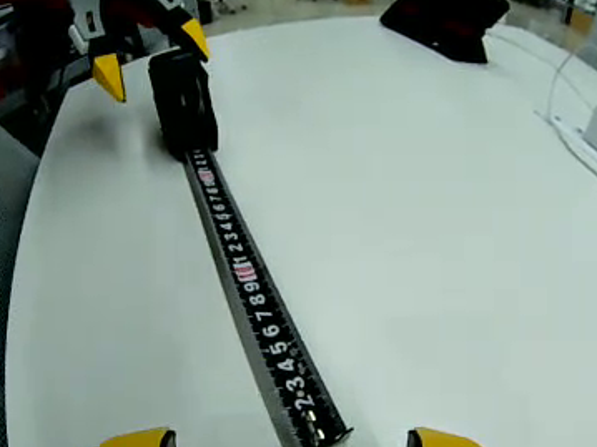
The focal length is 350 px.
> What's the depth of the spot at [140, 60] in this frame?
52.4 cm
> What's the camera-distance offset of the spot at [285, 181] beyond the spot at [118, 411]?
11.4 cm
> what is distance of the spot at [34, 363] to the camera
15.9 cm
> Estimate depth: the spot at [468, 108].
34.3 cm
